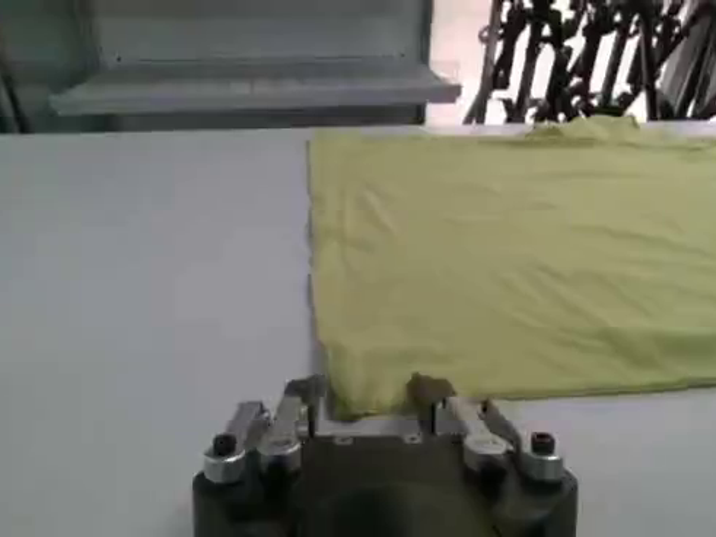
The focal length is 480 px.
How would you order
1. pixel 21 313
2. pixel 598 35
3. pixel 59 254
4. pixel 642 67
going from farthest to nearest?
pixel 642 67, pixel 598 35, pixel 59 254, pixel 21 313

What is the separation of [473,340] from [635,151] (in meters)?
0.422

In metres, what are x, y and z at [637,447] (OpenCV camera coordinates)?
(0.121, 0.077, 0.210)

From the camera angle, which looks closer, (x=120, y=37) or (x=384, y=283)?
(x=384, y=283)

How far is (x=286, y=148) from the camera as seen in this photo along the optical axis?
537 millimetres

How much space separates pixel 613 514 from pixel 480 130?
1.649 feet

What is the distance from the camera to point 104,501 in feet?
0.583

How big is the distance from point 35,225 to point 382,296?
0.282m

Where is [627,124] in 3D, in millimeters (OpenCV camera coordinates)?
(349, -186, 636)

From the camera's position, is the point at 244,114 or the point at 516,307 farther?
the point at 244,114

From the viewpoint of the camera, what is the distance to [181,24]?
49.81 inches

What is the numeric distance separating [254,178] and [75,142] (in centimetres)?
25.0

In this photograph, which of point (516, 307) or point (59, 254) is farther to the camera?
point (59, 254)

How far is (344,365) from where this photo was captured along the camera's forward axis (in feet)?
0.777

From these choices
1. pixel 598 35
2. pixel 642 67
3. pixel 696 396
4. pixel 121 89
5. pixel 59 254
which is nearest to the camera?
pixel 696 396

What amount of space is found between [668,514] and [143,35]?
1.466 meters

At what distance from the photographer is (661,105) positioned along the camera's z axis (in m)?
1.531

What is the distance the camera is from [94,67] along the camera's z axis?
49.05 inches

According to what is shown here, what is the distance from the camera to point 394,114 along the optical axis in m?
1.448

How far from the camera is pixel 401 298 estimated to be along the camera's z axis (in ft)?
0.963

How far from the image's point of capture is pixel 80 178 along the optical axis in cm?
44.9

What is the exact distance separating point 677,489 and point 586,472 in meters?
0.034

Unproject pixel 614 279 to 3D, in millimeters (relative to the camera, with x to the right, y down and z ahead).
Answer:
(169, 7, 322)
